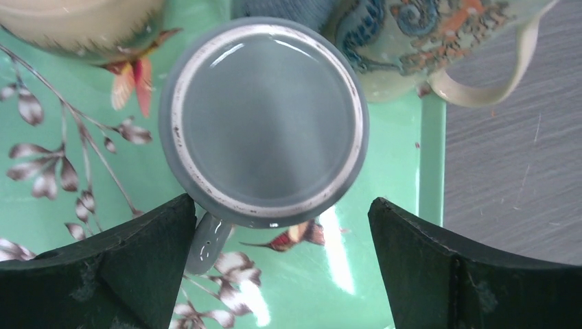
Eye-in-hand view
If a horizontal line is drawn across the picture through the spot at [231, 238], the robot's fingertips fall above it.
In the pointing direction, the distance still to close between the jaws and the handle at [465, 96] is 10.4 cm.
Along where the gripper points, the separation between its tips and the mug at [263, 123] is 1.6 cm.
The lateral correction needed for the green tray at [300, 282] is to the right.
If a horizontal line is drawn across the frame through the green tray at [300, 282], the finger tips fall above it.
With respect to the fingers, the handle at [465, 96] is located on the right.
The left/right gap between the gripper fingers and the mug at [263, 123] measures 0.7 cm left.
